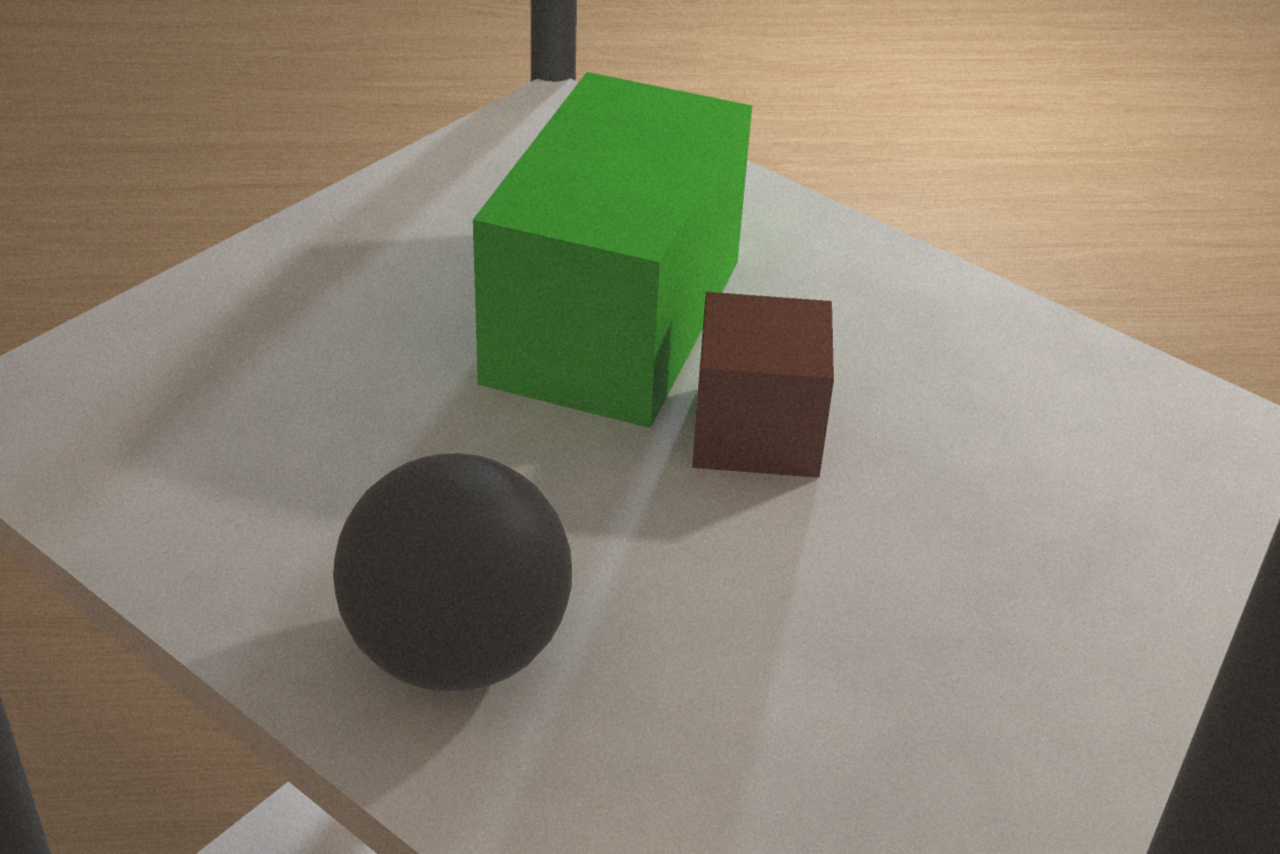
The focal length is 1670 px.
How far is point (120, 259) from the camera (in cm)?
104.1
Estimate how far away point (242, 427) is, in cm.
47.9
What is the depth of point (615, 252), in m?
0.450
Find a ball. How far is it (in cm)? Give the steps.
Location: (452, 572)
Endpoints: (333, 572), (571, 572)
Apparent size = 571 - 333 = 238 px
True size ≈ 5.5 cm
Depth = focal length · true size / apparent size = 1670 · 5.5 / 238 = 38.6 cm
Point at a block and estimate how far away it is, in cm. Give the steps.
Location: (764, 384)
Endpoints: (759, 472), (772, 296)
Apparent size = √((772 - 759)² + (472 - 296)²) = 176 px
True size ≈ 5.0 cm
Depth = focal length · true size / apparent size = 1670 · 5.0 / 176 = 47.4 cm
